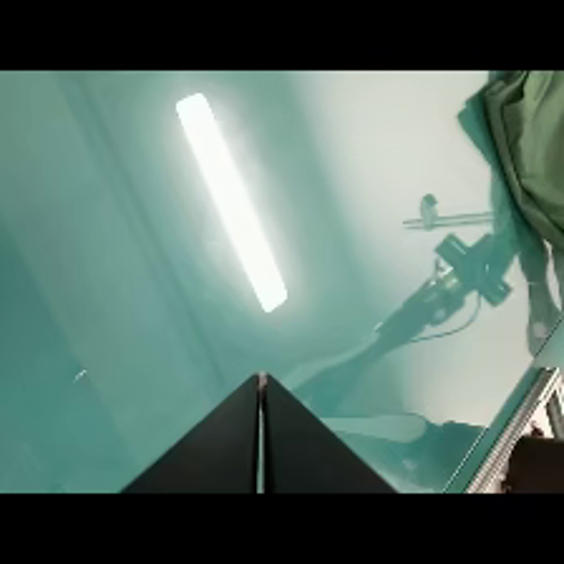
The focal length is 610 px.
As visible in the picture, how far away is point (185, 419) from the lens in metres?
0.416

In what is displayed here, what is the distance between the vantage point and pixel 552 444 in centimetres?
65.4
